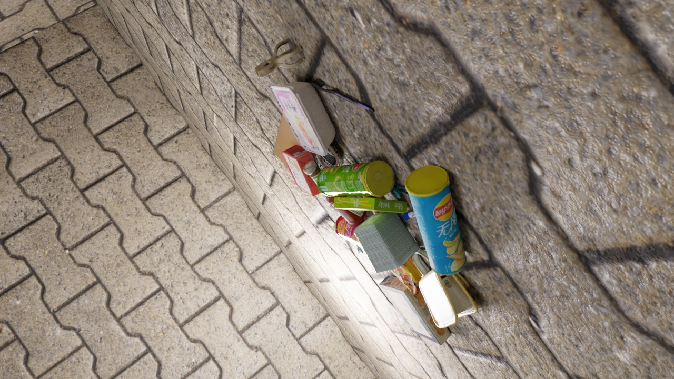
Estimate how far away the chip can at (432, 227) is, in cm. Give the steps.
Edge pixels: (423, 166), (446, 275)
True size parallel to the image plane ~ 19.4 cm
Size in pixels = sqrt((446 - 423)**2 + (275 - 166)**2) = 111 px
Focal length ~ 480 px
Distance = focal length * true size / size in pixels = 480 * 19.4 / 111 = 83.9 cm
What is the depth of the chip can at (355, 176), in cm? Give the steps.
Edge pixels: (316, 178), (394, 178)
True size parallel to the image plane ~ 16.7 cm
Size in pixels = 394 - 316 = 78 px
Distance = focal length * true size / size in pixels = 480 * 16.7 / 78 = 102.8 cm
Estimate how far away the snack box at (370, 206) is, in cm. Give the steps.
Edge pixels: (333, 202), (407, 206)
True size parallel to the image plane ~ 15.8 cm
Size in pixels = sqrt((407 - 333)**2 + (206 - 202)**2) = 74 px
Distance = focal length * true size / size in pixels = 480 * 15.8 / 74 = 102.5 cm
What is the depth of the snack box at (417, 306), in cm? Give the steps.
Edge pixels: (388, 275), (441, 344)
True size parallel to the image plane ~ 24.0 cm
Size in pixels = sqrt((441 - 388)**2 + (344 - 275)**2) = 87 px
Distance = focal length * true size / size in pixels = 480 * 24.0 / 87 = 132.4 cm
